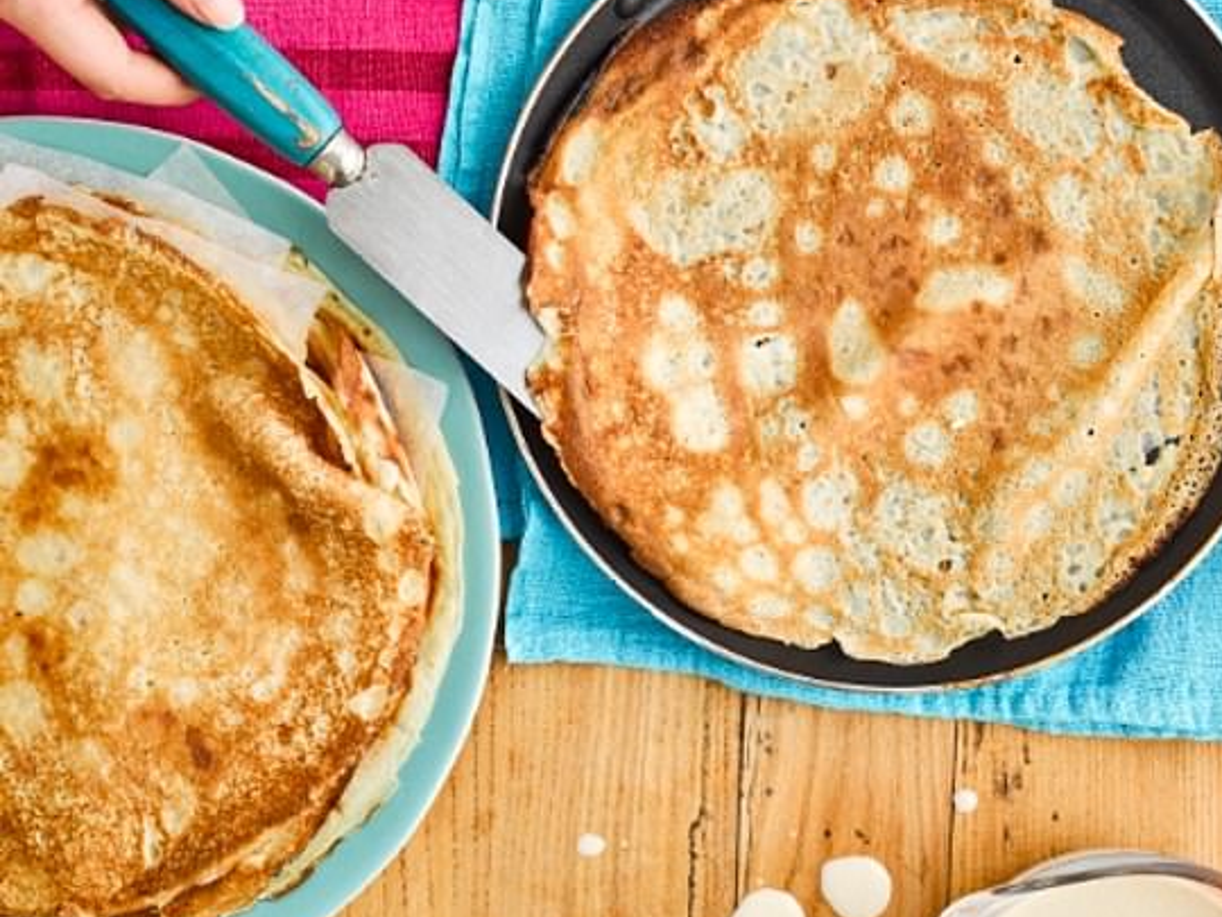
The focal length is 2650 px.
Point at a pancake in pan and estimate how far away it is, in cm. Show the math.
Position in the image: (883, 311)
Opposite edges: (544, 161), (1216, 453)
Size in pixels = sqrt((1216 - 544)^2 + (453 - 161)^2) = 733 px
Real size ≈ 21.3 cm
Distance = focal length * real size / size in pixels = 2650 * 21.3 / 733 = 77.0 cm
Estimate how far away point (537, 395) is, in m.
0.76
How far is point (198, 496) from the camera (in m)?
0.75
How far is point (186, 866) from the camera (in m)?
0.77
